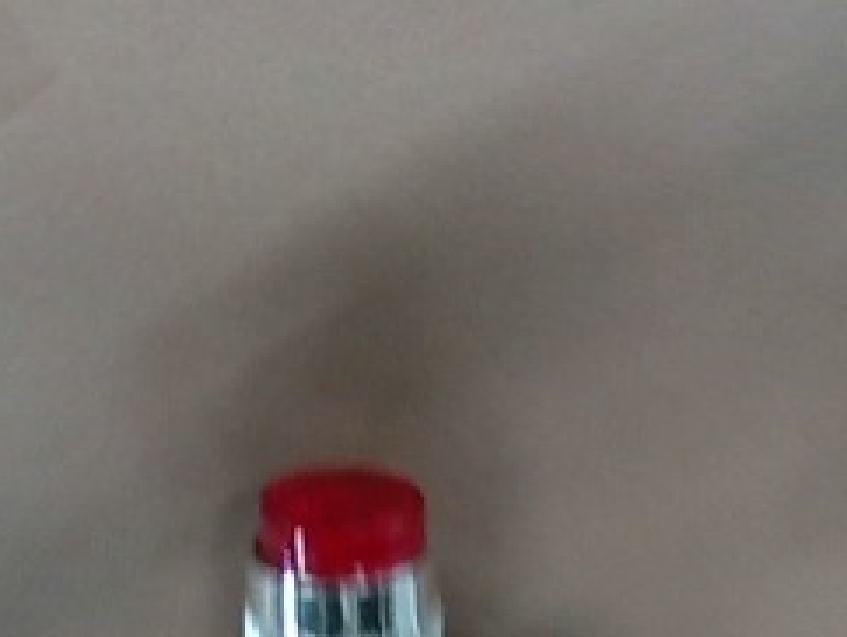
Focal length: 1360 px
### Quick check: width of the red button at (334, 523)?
2.2 centimeters

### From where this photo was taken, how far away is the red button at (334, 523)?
18.1 centimeters

